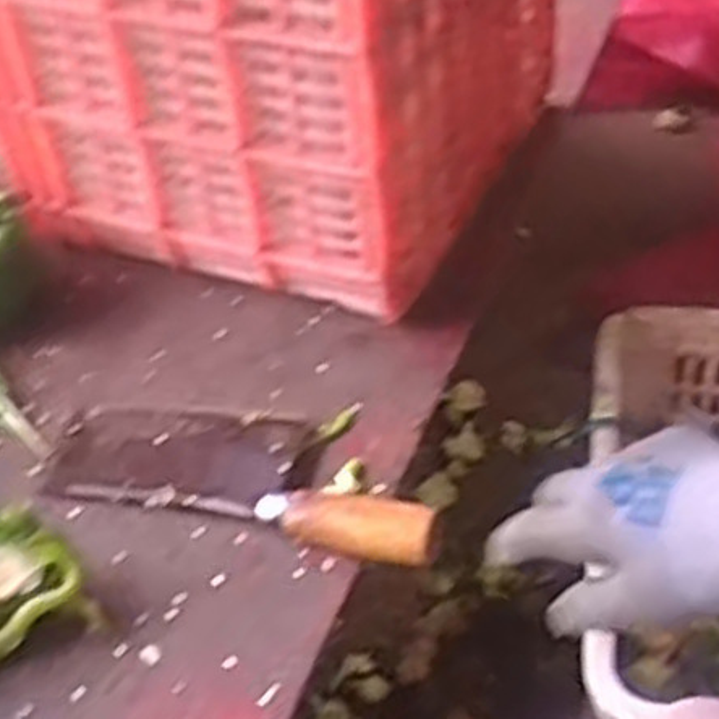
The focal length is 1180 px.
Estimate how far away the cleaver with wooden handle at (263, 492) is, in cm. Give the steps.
Endpoints: (61, 434), (438, 514)
True size ≈ 21.7 cm
Size in pixels = sqrt((438 - 61)^2 + (514 - 434)^2) = 385 px
Depth = focal length * true size / size in pixels = 1180 * 21.7 / 385 = 66.5 cm
